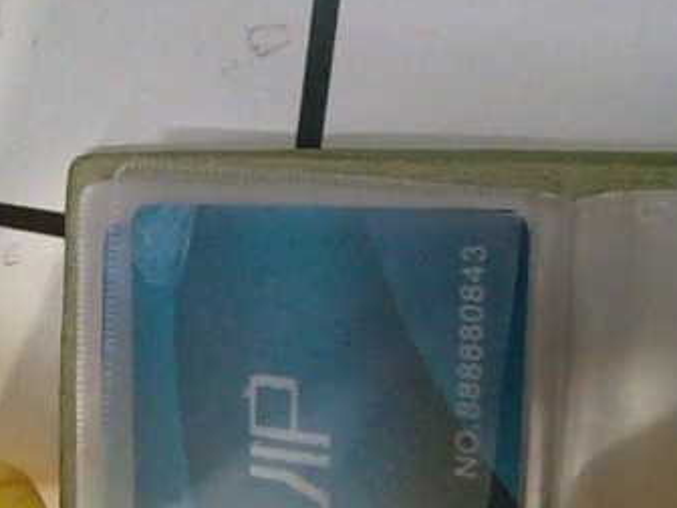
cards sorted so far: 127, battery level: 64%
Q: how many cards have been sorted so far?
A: 127 cards have been sorted so far.
Q: Find the distance between the blue credit card marked VIP at x=311, y=400 and the camera. Reply in plain English.
A: The range from the camera to the blue credit card marked VIP at x=311, y=400 is 3.8 in.
Q: Estimate the camera's range to the surface at x=224, y=327. Reply in plain English.
A: Relative to the camera, the surface at x=224, y=327 sits at a depth of 4.0 in.
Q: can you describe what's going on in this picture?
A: a green card holder with clear plastic sleeves is lying open on a pale surface crossed by dark lines. a blue card sits sideways in one of the sleeves, and a bit of something yellow shows at the lower left edge.
Q: Camera-to-surface at x=520, y=482 range? Reply in plain English.
A: The camera depth at the surface at x=520, y=482 is 3.4 in.
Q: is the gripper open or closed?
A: can't tell, no jaws are clearly in view
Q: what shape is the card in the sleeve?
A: it looks like a rectangle with rounded corners.
